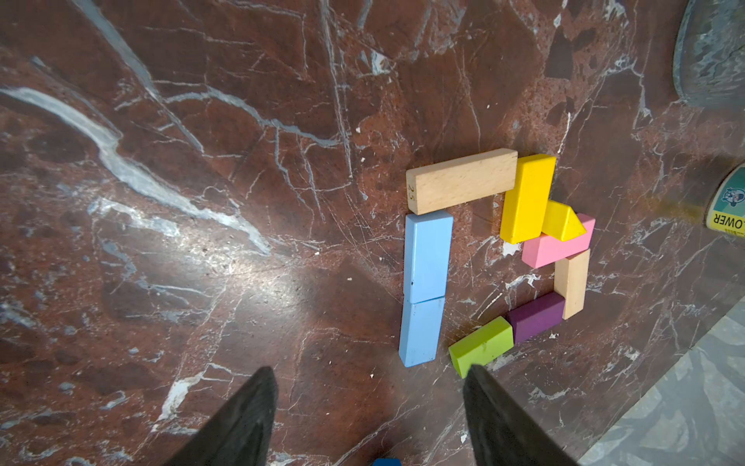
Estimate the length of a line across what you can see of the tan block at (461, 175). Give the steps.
True size ≈ 2.7 cm
Opposite edges: (457, 158), (467, 201)
Apparent size = √((467 − 457)² + (201 − 158)²) = 44 px
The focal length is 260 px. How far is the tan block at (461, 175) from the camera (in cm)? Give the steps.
Distance = focal length × true size / apparent size = 260 × 2.7 / 44 = 16.0 cm
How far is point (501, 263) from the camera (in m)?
0.230
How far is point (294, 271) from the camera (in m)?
0.169
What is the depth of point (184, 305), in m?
0.154
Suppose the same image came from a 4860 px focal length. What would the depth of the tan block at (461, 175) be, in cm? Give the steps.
Distance = focal length × true size / apparent size = 4860 × 2.7 / 44 = 298.2 cm
